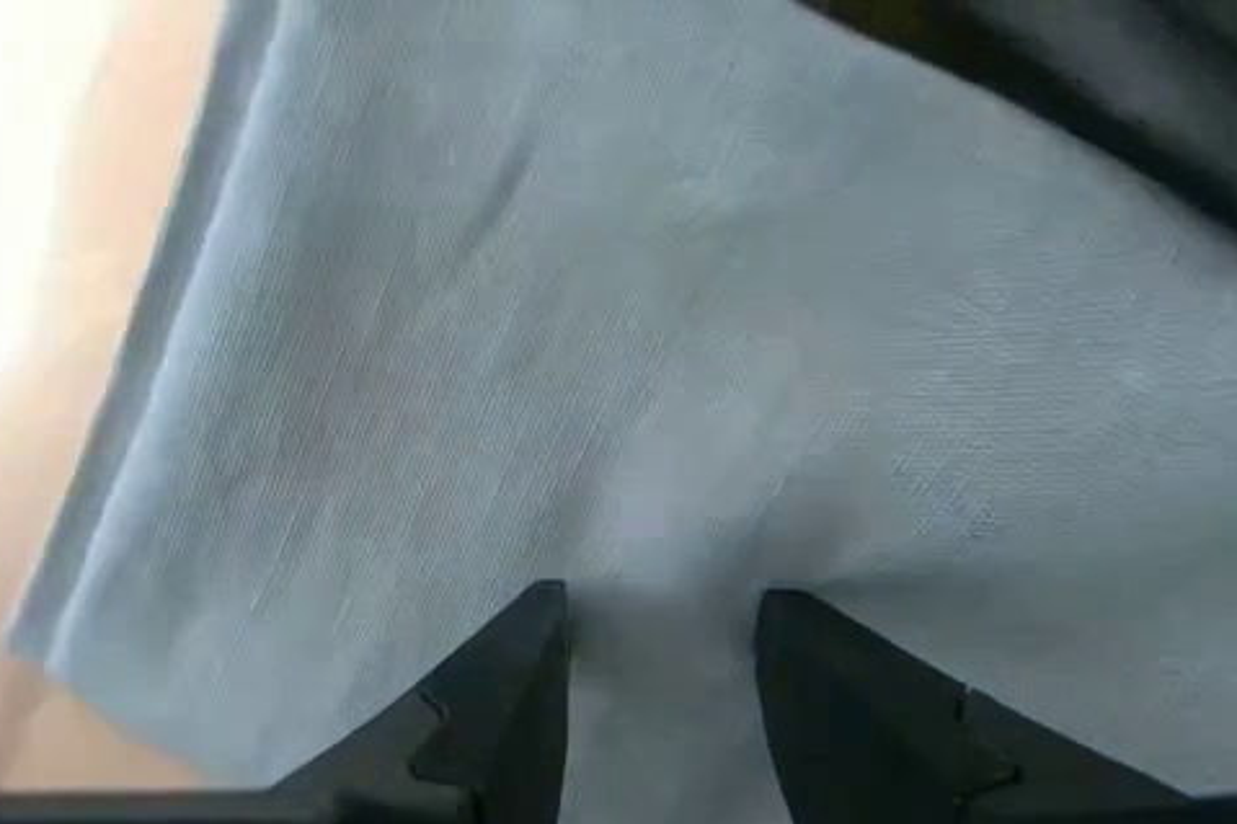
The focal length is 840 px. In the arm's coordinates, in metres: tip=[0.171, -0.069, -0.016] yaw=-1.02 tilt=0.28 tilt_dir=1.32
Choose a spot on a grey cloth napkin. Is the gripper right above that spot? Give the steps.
Grey cloth napkin: at (652, 308)
Going straight down, the gripper lands at: (665, 619)
Gap right in the picture: about -0.001 m
Gap up in the picture: about 0.040 m
Picture right, in the arm's axes = (cos(yaw), sin(yaw)) = (cos(-1.02), sin(-1.02)) = (0.523, -0.852)
Picture up, in the arm's axes = (-sin(yaw), cos(yaw)) = (0.852, 0.523)
Move = gap right * picture right + gap up * picture up = -0.001 * (0.523, -0.852) + 0.040 * (0.852, 0.523) = (0.034, 0.022) m
Goal = tip + move = (0.171, -0.069) + (0.034, 0.022) = (0.205, -0.047) m
Distance to move = sqrt(0.034^2 + 0.022^2) = 0.040 m
Lined up (within 0.02 m)? 0.040 >= 0.02, so no
